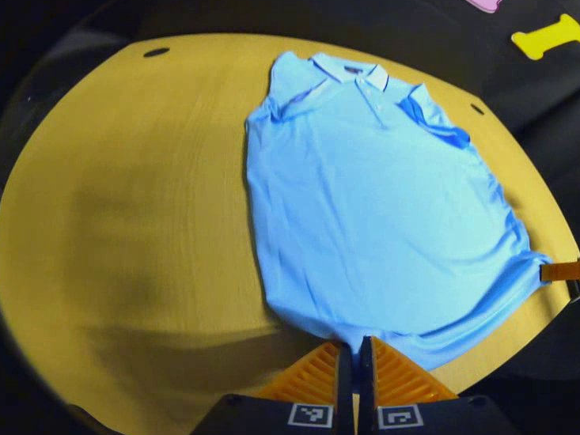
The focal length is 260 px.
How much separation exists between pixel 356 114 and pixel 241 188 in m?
0.22

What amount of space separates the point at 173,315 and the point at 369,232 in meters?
0.18

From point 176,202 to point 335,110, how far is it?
0.810 feet

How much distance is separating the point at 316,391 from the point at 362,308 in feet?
0.39

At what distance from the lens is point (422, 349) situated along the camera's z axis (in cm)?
15.9

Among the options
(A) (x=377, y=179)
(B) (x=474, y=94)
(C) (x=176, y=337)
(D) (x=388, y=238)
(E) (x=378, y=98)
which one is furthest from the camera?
(B) (x=474, y=94)

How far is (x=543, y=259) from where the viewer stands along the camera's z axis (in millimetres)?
219

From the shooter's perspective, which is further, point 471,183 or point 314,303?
point 471,183

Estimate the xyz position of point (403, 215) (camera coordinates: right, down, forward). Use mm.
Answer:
(116, -3, 246)

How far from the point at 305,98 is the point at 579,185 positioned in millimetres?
907

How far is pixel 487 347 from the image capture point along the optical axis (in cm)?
17.9

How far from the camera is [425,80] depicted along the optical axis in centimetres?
53.6

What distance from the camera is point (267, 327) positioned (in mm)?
165

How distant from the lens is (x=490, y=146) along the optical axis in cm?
43.2

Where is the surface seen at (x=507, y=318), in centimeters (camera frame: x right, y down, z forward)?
(25.4, 14.4, 20.3)

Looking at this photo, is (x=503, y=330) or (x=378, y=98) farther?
(x=378, y=98)

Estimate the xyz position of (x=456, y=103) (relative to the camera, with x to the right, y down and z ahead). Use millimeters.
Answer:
(414, -364, 516)

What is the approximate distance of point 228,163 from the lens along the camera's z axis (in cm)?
23.5

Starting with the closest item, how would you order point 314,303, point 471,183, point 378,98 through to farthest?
point 314,303 → point 471,183 → point 378,98

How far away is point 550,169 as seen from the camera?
513 millimetres

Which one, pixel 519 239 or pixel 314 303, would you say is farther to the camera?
pixel 519 239

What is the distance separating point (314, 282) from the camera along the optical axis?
18.7 centimetres

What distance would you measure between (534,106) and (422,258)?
947 millimetres
